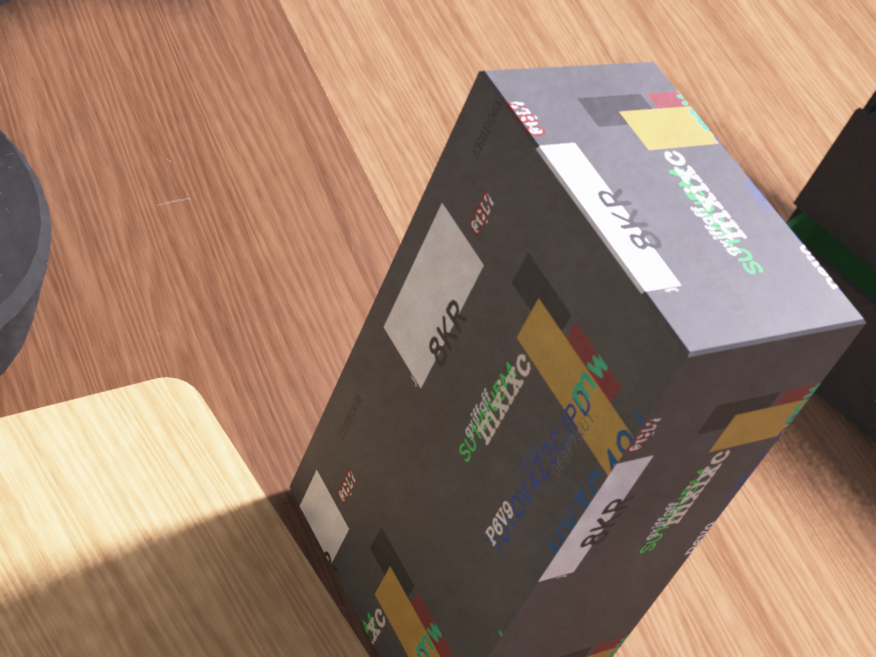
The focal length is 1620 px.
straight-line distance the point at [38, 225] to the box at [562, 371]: 195 mm
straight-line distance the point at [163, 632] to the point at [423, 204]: 142 mm
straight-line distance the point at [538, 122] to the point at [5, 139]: 210 mm
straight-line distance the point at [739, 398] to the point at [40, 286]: 228 mm
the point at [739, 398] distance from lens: 376 mm
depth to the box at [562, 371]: 383 mm
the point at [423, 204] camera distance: 423 mm
